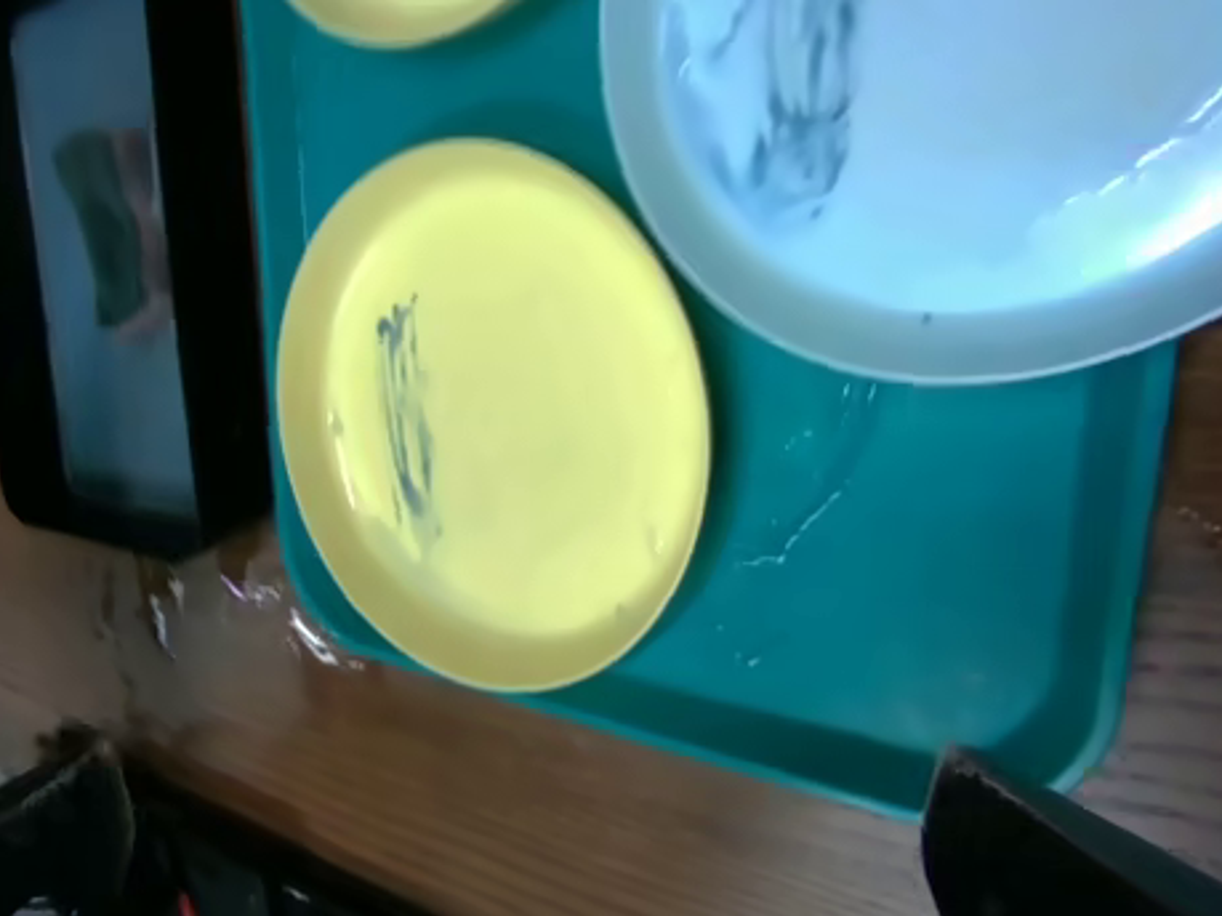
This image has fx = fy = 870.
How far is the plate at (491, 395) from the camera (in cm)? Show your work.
Real size ≈ 19.0 cm
Edge pixels: (415, 151), (571, 680)
Size in the image = √((571 - 415)² + (680 - 151)²) = 552 px
Depth = focal length × real size / size in the image = 870 × 19.0 / 552 = 29.9 cm
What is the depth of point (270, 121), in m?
0.342
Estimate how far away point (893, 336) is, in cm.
21.3
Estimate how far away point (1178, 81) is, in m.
0.178
